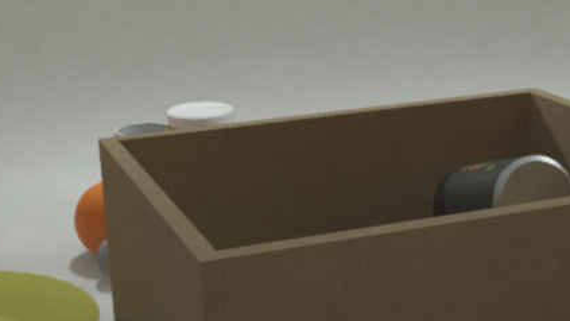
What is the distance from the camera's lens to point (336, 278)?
656mm

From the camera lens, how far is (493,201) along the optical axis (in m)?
0.835

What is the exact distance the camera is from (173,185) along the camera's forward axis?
0.913 meters

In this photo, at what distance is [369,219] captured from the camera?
3.226 ft

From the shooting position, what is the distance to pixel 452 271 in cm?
68.2

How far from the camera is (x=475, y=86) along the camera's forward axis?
1.823 meters
